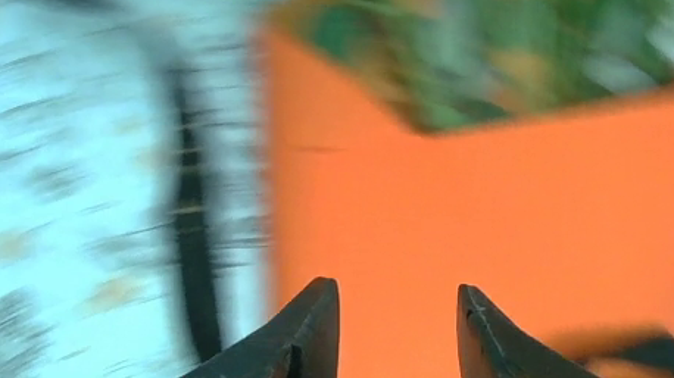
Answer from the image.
Prompt: Tell me how much farther the gripper must advance to line up with the green leaf @ <340, 28>.
Response: 17.0 centimetres

Prompt: What lateral offset separates the green leaf @ <340, 28> from the gripper's fingertips?
Response: 2.8 centimetres left

